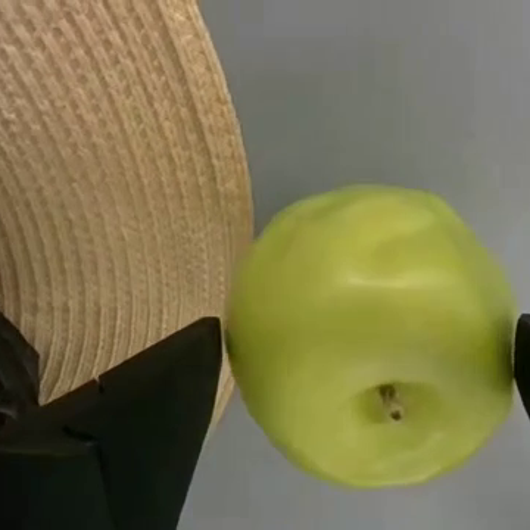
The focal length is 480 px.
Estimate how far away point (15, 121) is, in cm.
12.7
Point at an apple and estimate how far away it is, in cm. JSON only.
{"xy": [368, 331], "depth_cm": 9.7}
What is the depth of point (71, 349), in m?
0.164
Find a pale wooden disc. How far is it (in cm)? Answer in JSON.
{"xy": [99, 192], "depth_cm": 13.7}
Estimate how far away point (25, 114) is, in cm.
12.6
